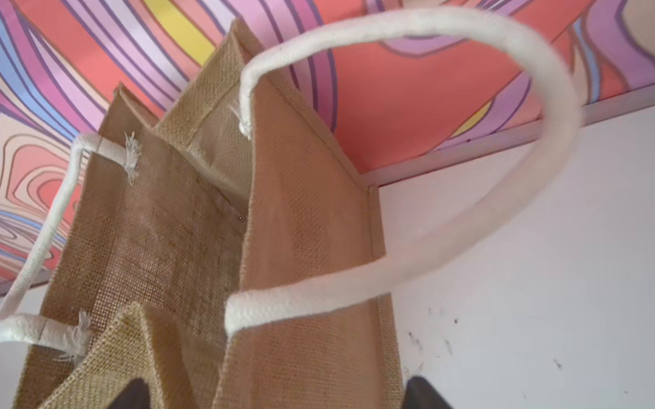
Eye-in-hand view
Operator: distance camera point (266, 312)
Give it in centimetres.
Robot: Approximately 14.8 cm.
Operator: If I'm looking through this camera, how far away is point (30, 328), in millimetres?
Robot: Somewhere near 195 mm.
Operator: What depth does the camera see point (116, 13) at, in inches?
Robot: It's roughly 11.4 in from the lens.
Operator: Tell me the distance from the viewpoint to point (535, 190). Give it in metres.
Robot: Depth: 0.135 m.
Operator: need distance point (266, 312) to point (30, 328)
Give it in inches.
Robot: The distance is about 6.0 in.
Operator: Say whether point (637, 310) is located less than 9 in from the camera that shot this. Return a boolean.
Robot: False
